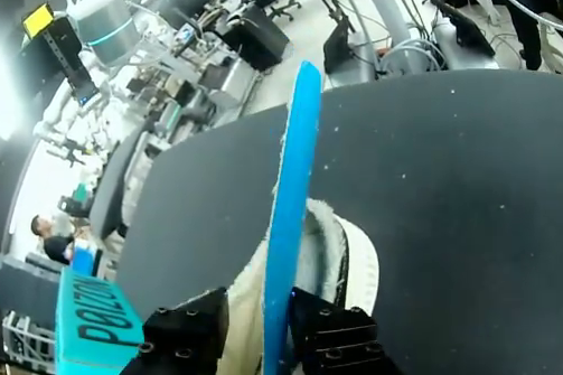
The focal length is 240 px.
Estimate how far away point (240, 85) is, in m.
1.781
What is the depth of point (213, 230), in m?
0.296
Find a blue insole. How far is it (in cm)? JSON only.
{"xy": [280, 235], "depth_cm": 9.8}
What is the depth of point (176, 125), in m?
2.833
